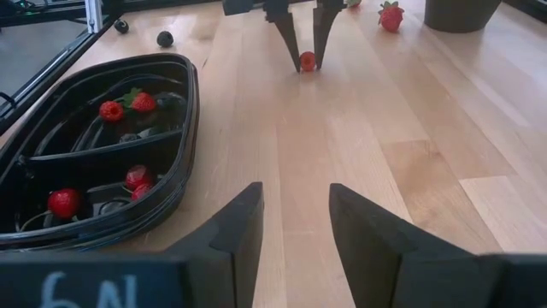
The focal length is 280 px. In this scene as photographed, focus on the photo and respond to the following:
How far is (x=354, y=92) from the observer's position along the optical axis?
0.31 m

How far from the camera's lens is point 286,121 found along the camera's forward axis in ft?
0.95

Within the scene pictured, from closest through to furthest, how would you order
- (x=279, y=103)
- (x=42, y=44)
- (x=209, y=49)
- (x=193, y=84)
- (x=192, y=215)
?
(x=192, y=215) < (x=193, y=84) < (x=279, y=103) < (x=209, y=49) < (x=42, y=44)

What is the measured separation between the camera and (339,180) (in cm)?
22.9

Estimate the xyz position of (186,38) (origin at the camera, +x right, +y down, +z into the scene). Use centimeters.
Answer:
(-14.9, -19.8, 47.2)

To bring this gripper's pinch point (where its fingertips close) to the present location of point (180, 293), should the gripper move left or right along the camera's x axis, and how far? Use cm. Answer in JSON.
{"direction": "left", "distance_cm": 2.2}

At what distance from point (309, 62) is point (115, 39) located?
38.1 cm

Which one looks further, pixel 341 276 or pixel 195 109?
pixel 195 109

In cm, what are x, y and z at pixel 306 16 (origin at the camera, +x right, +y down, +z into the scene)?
(5.7, -24.1, 48.4)

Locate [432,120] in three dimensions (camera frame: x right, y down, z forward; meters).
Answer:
(0.154, -0.033, 0.267)

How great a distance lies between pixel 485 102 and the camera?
27.7cm

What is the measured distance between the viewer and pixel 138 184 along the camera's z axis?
21.3 centimetres

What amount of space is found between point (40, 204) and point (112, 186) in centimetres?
5.4

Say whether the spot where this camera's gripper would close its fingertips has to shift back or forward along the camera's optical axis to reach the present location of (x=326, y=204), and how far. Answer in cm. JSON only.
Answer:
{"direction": "forward", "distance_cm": 10.5}

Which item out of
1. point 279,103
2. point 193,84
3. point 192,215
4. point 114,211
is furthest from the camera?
point 279,103

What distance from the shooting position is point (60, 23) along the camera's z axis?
0.60 metres

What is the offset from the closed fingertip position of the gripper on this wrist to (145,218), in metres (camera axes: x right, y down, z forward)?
(-0.089, 0.021, 0.059)

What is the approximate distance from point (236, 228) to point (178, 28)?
0.53 metres

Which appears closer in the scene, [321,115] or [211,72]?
[321,115]

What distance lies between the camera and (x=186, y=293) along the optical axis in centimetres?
3.5

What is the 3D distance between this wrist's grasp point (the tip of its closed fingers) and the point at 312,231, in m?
0.10

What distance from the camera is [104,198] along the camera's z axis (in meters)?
0.23

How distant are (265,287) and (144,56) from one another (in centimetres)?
28.0

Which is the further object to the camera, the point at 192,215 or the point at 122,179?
the point at 122,179

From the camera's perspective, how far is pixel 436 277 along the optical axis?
49 millimetres

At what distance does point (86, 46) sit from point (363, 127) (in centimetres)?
50.9

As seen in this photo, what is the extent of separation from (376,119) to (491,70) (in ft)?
0.54
